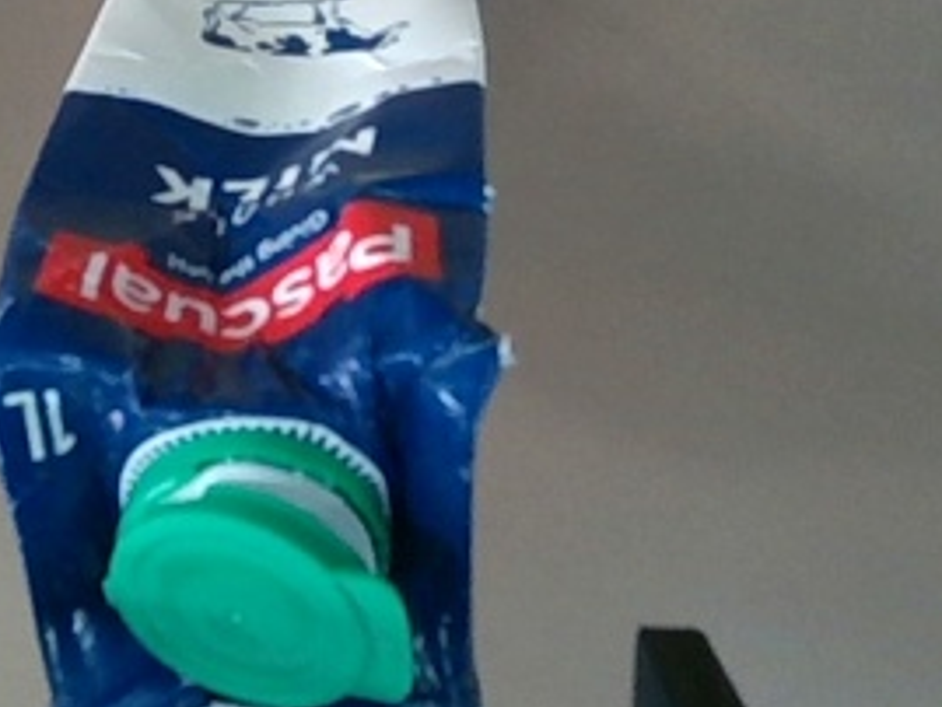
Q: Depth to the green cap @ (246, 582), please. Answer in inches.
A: 5.6 in.
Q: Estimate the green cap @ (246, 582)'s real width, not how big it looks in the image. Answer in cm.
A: 2.9 cm.
